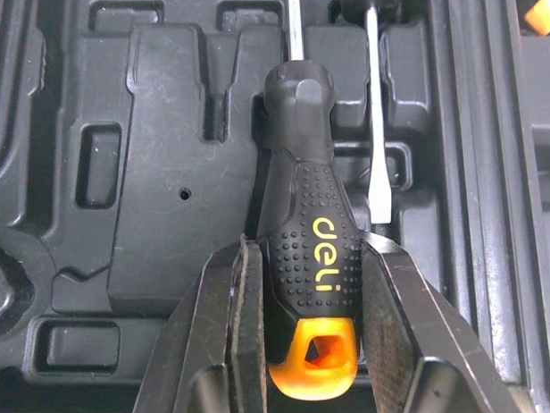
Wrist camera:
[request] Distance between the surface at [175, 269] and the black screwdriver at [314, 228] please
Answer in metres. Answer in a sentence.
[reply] A straight line from the surface at [175, 269] to the black screwdriver at [314, 228] would be 0.050 meters long.
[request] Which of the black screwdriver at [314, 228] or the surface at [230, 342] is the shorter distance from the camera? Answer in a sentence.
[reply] Comparing the black screwdriver at [314, 228] with the surface at [230, 342], the nearer to the camera is the surface at [230, 342].
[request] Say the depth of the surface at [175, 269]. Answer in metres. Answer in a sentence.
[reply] The range from the camera to the surface at [175, 269] is 0.107 meters.
